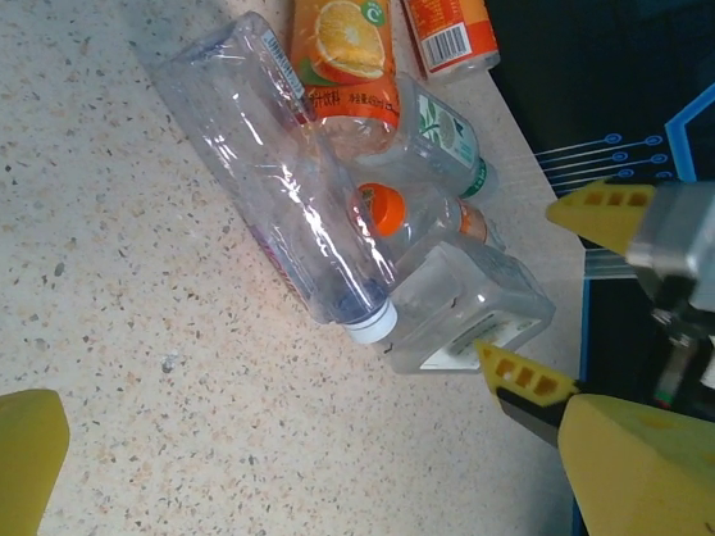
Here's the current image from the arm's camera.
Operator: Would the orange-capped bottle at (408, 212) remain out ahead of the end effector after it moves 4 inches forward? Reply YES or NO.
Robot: YES
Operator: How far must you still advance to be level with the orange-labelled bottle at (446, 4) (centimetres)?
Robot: Still 35.1 centimetres.
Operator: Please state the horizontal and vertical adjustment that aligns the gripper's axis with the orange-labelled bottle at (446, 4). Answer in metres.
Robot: Go 0.100 metres to the right and 0.058 metres up.
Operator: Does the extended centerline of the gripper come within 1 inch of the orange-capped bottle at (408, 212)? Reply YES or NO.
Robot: NO
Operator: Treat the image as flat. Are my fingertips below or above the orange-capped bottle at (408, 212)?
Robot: The fingertips appear below the orange-capped bottle at (408, 212) in the image.
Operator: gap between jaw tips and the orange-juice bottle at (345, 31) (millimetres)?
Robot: 218 millimetres, roughly.
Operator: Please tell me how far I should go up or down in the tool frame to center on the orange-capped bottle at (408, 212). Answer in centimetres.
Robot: For the arm to point straight at the orange-capped bottle at (408, 212), its up/down shift in the gripper's own frame is 5.2 centimetres down.
